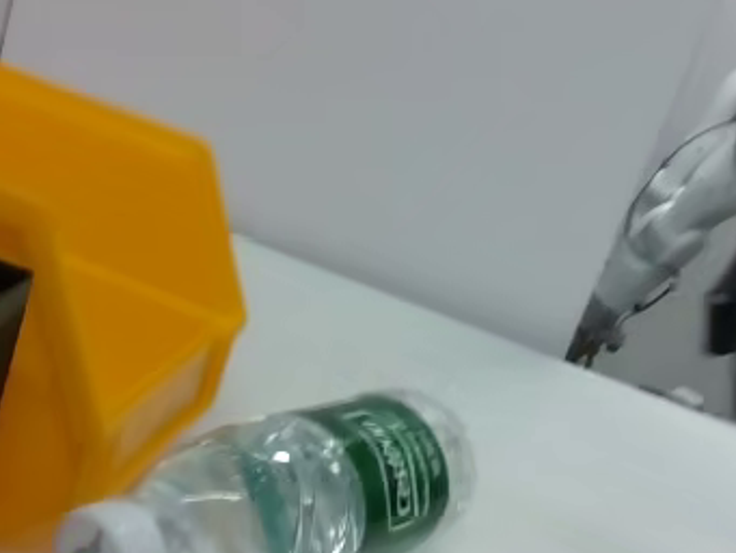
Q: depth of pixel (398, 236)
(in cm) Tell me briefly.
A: Its depth is about 81.7 cm.
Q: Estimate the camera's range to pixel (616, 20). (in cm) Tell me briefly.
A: Pixel (616, 20) sits about 77.2 cm away.
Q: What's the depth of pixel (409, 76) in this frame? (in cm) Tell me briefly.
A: It's roughly 79.5 cm from the lens.
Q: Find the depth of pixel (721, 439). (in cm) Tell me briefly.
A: I'd estimate 74.2 cm.
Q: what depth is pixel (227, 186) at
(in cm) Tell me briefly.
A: 82.8 cm or so.
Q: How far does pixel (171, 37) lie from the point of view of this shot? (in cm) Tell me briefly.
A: The camera is 81.3 cm from pixel (171, 37).
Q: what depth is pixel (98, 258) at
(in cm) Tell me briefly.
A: Estimated at 49.4 cm.
